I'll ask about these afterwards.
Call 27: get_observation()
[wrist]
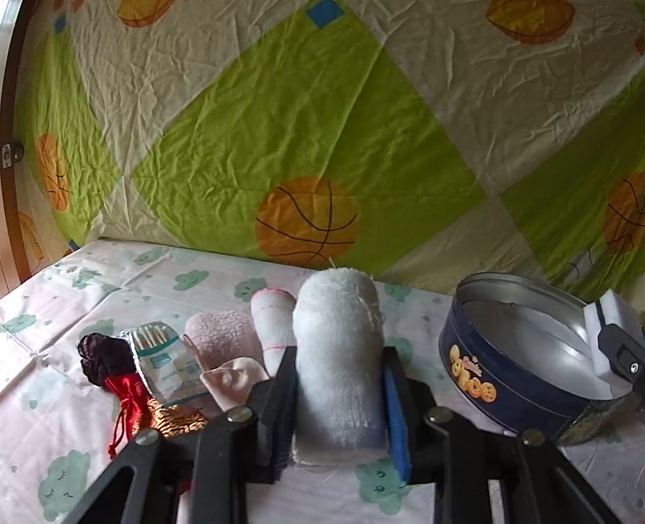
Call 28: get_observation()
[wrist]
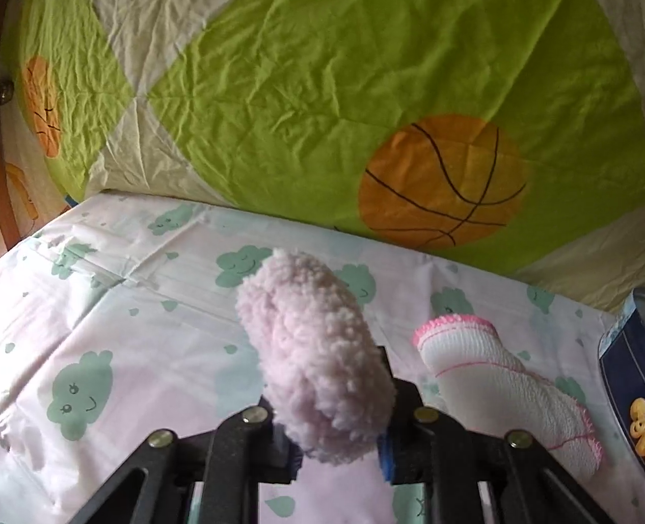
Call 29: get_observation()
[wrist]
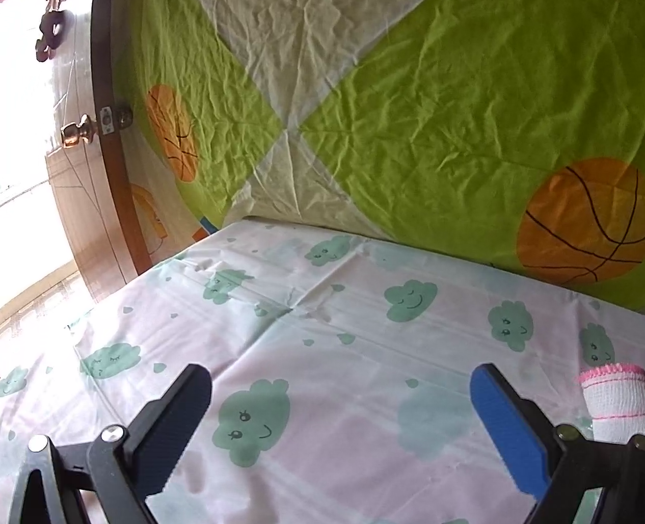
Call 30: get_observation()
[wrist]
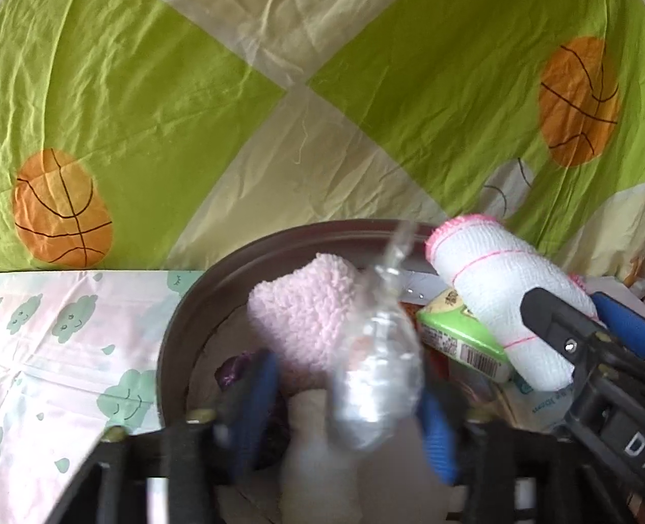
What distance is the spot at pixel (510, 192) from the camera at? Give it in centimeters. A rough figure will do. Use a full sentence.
The camera depth at the spot at pixel (510, 192) is 27 centimetres.
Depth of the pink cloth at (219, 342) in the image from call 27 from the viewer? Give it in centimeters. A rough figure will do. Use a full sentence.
The camera's distance to the pink cloth at (219, 342) in the image from call 27 comes out to 26 centimetres.
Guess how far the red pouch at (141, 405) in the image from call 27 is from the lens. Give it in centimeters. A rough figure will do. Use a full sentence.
In camera coordinates, the red pouch at (141, 405) in the image from call 27 has a depth of 19 centimetres.
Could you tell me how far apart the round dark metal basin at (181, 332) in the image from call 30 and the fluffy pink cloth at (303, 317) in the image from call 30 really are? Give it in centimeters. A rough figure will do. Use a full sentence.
The Euclidean distance from the round dark metal basin at (181, 332) in the image from call 30 to the fluffy pink cloth at (303, 317) in the image from call 30 measures 7 centimetres.
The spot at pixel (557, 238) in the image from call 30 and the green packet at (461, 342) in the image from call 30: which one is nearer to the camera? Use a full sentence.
Of the green packet at (461, 342) in the image from call 30 and the spot at pixel (557, 238) in the image from call 30, the one nearer the lens is the green packet at (461, 342) in the image from call 30.
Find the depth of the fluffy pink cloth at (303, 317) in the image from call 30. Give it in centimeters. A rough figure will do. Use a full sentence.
The fluffy pink cloth at (303, 317) in the image from call 30 sits 16 centimetres from the camera.
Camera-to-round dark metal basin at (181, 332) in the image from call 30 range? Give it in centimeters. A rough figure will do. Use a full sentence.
The round dark metal basin at (181, 332) in the image from call 30 is at a depth of 15 centimetres.
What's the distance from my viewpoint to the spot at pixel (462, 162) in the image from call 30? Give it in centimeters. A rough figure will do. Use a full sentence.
The photo places the spot at pixel (462, 162) in the image from call 30 at a depth of 26 centimetres.
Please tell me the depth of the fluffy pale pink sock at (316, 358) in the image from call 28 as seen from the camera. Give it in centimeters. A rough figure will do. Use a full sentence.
The camera is separated from the fluffy pale pink sock at (316, 358) in the image from call 28 by 7 centimetres.
